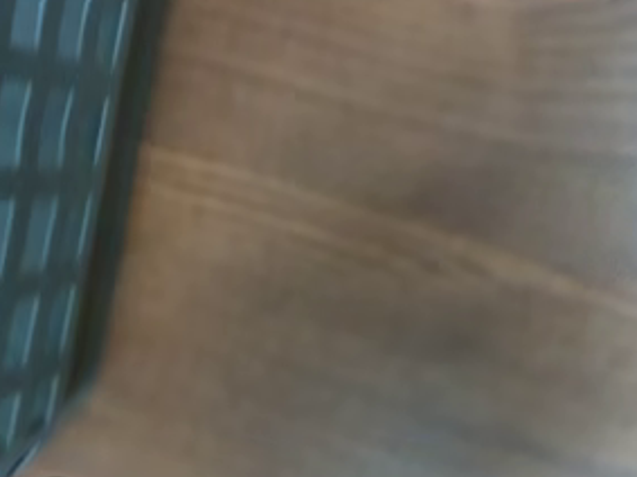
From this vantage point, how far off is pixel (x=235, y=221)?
0.324 m
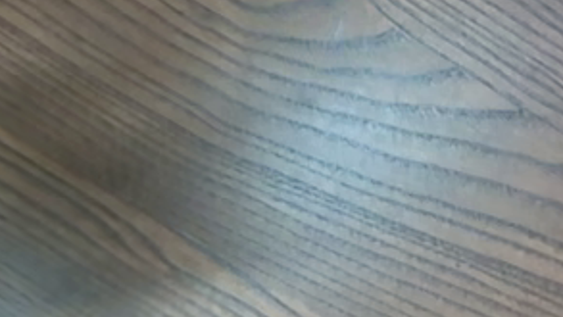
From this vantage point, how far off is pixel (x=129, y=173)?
0.262 m
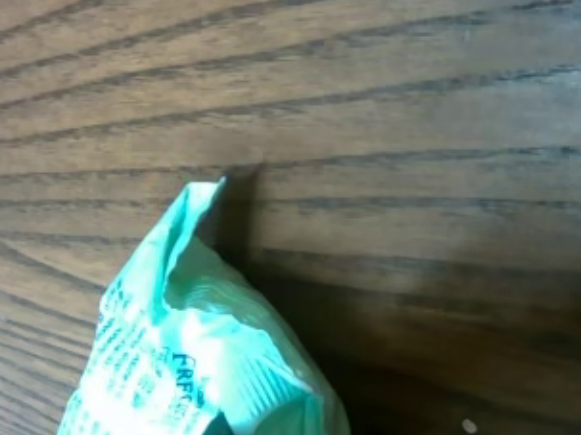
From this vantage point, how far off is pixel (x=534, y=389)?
0.085 m
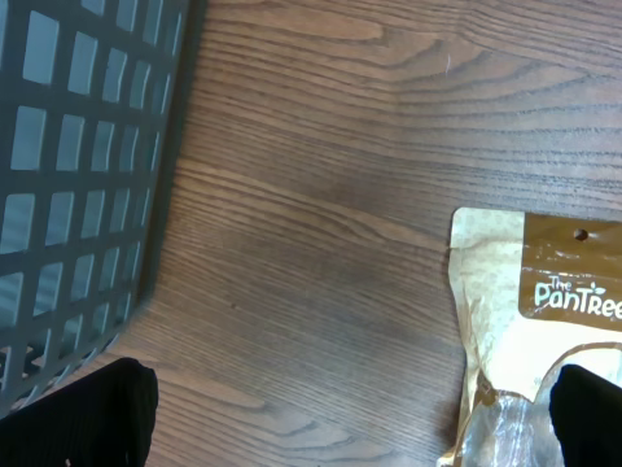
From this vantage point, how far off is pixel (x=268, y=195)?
0.309 m
